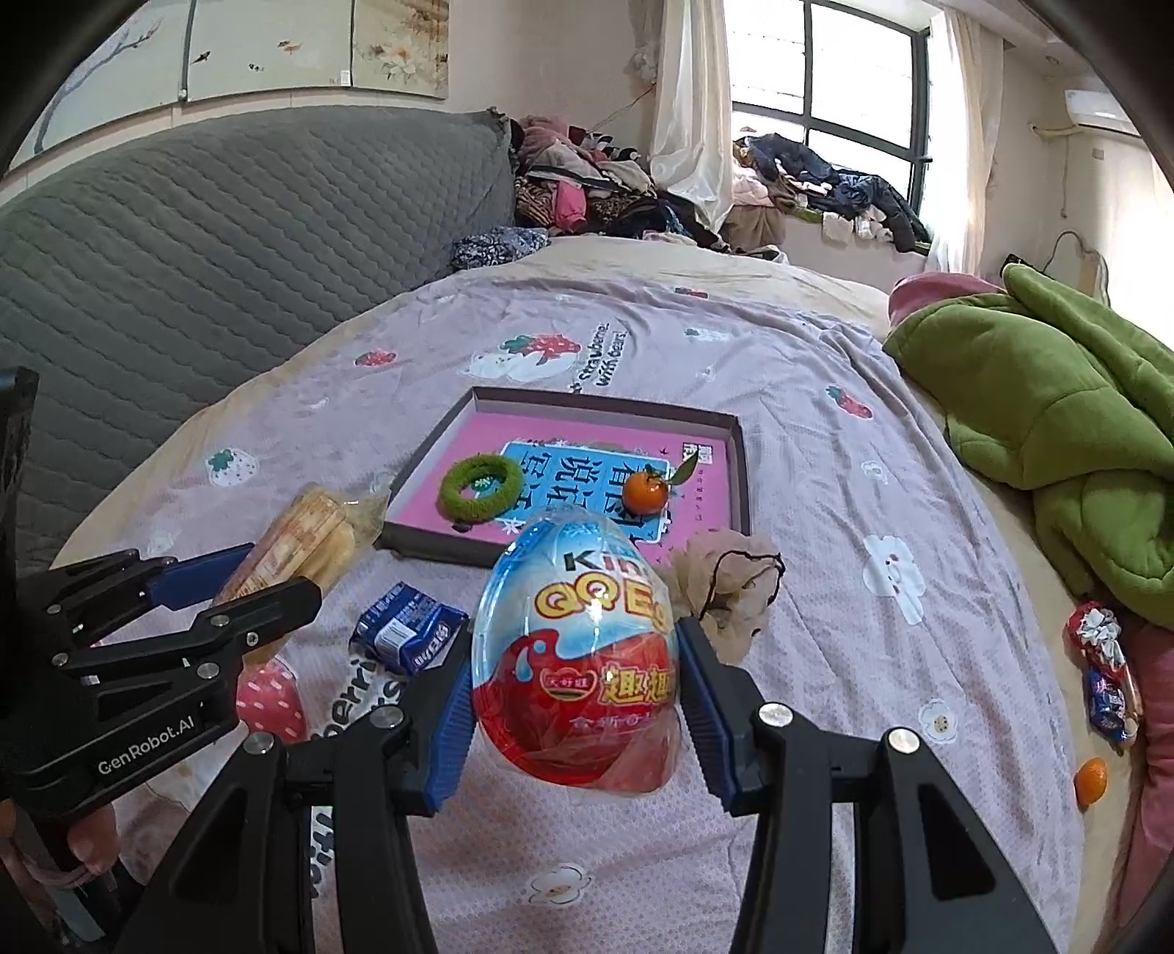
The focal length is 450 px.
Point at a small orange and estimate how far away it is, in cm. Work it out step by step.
Position in the image: (646, 492)
Opposite edges: (622, 493), (668, 493)
Span in pixels = 668 - 622 = 46 px
Real span: about 3.8 cm
Distance = focal length * real span / span in pixels = 450 * 3.8 / 46 = 37.2 cm
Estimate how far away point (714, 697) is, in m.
0.084
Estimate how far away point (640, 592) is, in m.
0.104
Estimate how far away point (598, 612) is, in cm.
9.6
